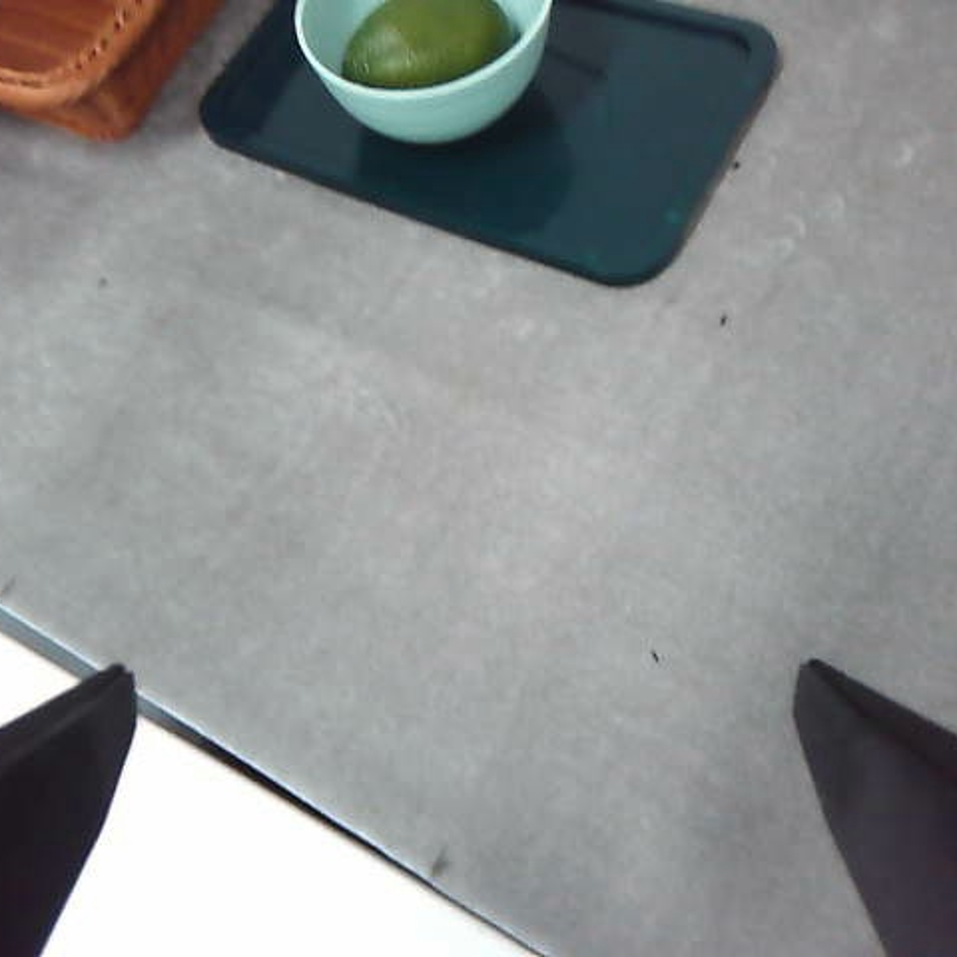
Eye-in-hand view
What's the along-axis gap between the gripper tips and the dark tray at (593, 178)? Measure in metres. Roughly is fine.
0.35 metres more.

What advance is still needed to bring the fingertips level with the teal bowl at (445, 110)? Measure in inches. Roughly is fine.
13 inches more.

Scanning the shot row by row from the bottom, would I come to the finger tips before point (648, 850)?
No.

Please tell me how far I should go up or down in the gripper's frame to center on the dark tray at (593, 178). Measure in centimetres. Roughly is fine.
Move the gripper 5 centimetres up.

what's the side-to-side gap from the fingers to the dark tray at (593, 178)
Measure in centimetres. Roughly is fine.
Around 6 centimetres to the right.

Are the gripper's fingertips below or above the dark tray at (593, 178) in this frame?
The gripper's fingertips appear below the dark tray at (593, 178) in the frame.

